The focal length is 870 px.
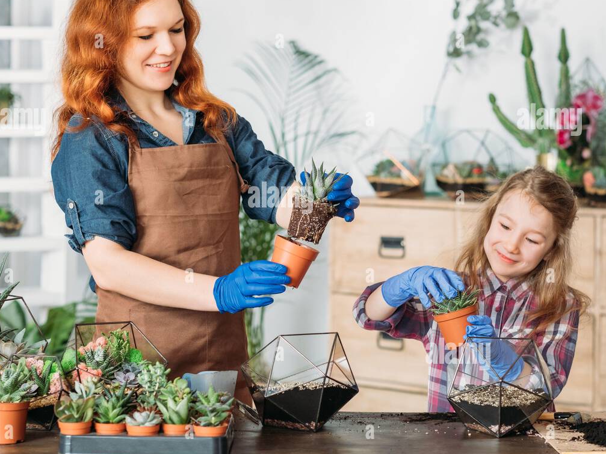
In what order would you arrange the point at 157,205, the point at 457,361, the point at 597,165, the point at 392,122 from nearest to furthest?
the point at 457,361, the point at 157,205, the point at 597,165, the point at 392,122

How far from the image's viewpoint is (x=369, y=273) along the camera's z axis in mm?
3780

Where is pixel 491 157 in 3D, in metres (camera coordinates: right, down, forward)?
(0.80, -0.29, 3.72)

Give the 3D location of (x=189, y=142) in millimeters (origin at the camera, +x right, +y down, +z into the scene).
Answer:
(-264, -198, 2033)

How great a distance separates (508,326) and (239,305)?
2.35ft

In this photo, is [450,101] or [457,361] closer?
[457,361]

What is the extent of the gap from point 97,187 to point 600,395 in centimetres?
247

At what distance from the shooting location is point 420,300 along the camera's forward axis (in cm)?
213

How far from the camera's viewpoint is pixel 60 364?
1587 mm

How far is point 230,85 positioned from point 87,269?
1.22 metres

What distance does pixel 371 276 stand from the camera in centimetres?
377

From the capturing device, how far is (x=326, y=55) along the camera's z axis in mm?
4383

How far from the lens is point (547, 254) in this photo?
84.3 inches

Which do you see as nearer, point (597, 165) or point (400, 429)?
point (400, 429)

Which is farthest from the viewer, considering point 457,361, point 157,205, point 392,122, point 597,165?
point 392,122

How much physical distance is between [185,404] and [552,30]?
3.09 meters

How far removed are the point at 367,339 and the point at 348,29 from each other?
5.12 ft

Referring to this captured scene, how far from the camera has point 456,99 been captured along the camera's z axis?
4.14 m

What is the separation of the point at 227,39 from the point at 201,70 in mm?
2468

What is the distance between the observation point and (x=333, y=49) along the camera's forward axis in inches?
172

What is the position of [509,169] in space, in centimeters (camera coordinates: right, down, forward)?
(90, -25, 382)

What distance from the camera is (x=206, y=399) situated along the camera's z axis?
1.44 metres

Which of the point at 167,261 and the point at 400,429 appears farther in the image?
the point at 167,261
